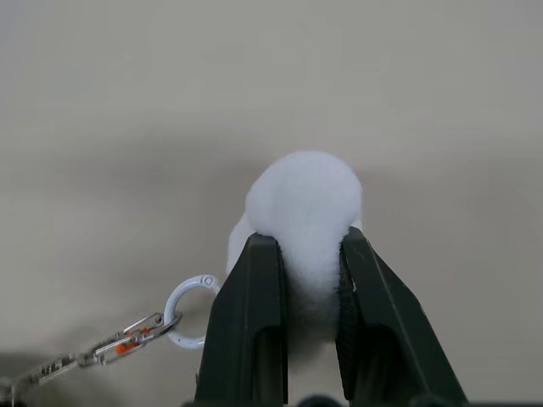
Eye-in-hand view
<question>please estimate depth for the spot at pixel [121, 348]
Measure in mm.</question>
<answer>104 mm or so.</answer>
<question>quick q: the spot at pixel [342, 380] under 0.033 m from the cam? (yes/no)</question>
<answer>no</answer>
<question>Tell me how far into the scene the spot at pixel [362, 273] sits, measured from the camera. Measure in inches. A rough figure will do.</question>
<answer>Somewhere near 3 in.</answer>
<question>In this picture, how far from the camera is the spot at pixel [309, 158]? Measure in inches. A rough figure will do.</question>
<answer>Estimated at 3 in.</answer>
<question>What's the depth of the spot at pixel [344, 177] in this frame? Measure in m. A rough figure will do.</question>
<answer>0.08 m.</answer>
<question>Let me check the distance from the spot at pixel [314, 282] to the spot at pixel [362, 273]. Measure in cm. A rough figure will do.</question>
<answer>Roughly 1 cm.</answer>
